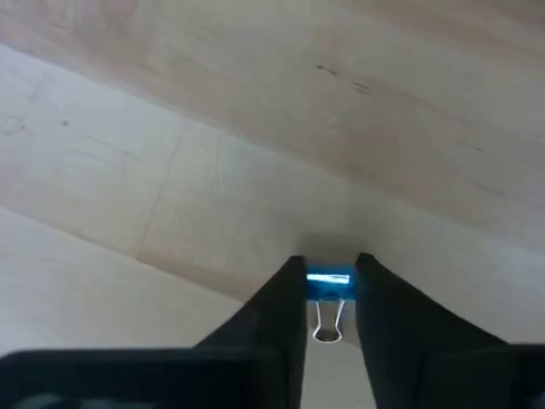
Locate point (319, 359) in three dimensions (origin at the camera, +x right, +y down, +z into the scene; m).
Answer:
(0.015, 0.048, 0.112)

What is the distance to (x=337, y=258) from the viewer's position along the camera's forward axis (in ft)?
0.34

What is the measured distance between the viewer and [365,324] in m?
0.09

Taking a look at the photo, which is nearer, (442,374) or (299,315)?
(442,374)

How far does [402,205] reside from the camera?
10.1 centimetres

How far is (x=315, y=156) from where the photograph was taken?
0.334ft

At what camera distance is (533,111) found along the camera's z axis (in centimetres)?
9.5

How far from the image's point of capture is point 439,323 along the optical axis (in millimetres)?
63

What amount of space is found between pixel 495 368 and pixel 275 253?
0.07 meters

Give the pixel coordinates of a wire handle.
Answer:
[324, 327]

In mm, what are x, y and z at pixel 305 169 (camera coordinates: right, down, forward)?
(9, -10, 102)

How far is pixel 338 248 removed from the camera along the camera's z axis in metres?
0.10

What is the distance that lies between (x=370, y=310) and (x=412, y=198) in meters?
0.04

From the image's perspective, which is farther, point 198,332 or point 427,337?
point 198,332

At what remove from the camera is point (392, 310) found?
0.07m

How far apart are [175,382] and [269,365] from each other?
11mm

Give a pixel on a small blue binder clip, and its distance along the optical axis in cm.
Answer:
(328, 280), 9.8 cm

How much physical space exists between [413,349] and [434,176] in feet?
0.18
